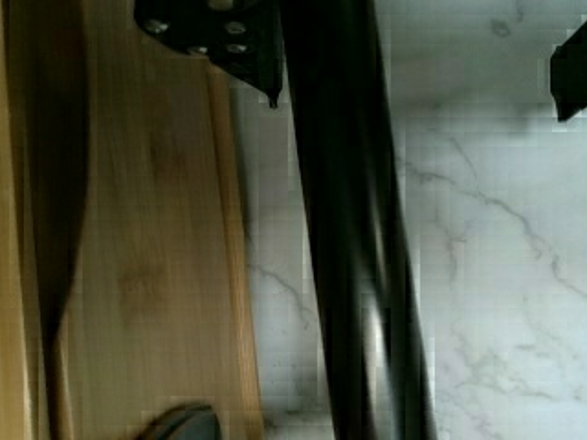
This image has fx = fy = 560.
**Depth to point (586,178), please. Tell me briefly.**
That's 19.4 cm.

**Depth to the handle at pixel (356,228), please. Tell me briefly.**
That's 11.4 cm.

**Depth to point (55,336), please. Tell me briefly.**
That's 9.7 cm.

**Depth to point (402,116), please. Tell me briefly.**
That's 20.8 cm.

**Depth to point (485,308), please. Tell me briefly.**
That's 19.9 cm.

**Depth to point (371,85), please. Tell me briefly.**
That's 11.7 cm.

**Q: distance between the handle at pixel (356,228) and point (586,178)? Tell me briefly.**
Roughly 12.0 cm.

**How far does the camera sit from point (343,222)? Tell me briefly.**
Maybe 11.4 cm.

